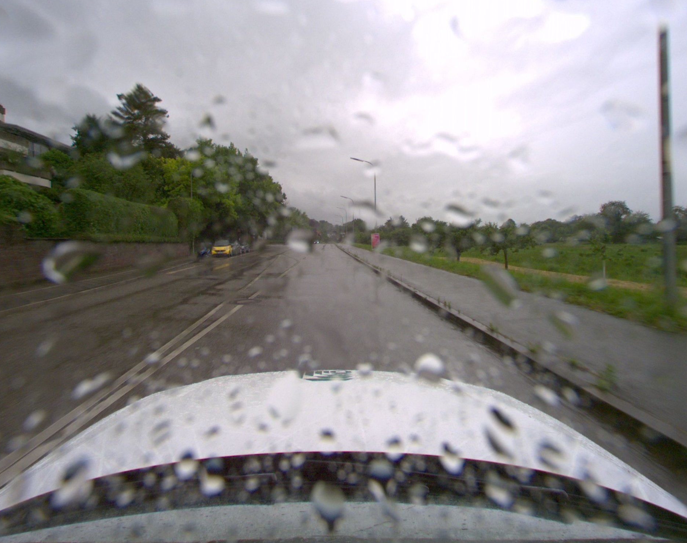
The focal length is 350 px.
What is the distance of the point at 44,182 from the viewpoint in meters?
26.2

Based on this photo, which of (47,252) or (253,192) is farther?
(253,192)

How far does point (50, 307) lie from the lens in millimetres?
7963

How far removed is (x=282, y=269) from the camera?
16.9 m

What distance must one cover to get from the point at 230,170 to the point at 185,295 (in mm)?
35336

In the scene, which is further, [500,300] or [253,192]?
[253,192]

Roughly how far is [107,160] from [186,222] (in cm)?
736

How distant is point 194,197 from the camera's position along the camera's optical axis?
34.8 m

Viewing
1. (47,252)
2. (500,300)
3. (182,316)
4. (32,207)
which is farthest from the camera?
(32,207)

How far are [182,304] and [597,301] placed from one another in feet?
27.6

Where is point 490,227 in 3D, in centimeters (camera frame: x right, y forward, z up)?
(1404, 3529, 427)

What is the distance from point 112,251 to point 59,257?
398 cm

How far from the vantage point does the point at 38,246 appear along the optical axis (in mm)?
11541

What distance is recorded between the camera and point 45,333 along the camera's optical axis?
5.77 metres

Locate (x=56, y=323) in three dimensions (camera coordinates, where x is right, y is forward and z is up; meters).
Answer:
(-5.37, 6.35, -0.96)

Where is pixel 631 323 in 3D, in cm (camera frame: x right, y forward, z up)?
(421, 569, -72)

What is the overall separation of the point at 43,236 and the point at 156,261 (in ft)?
28.2

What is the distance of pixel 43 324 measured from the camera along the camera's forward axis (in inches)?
243

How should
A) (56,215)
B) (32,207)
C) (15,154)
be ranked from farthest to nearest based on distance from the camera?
(15,154)
(56,215)
(32,207)

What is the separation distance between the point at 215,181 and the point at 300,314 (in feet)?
104

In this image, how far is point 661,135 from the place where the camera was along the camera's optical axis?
5491 millimetres

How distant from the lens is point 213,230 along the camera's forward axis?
51067 mm
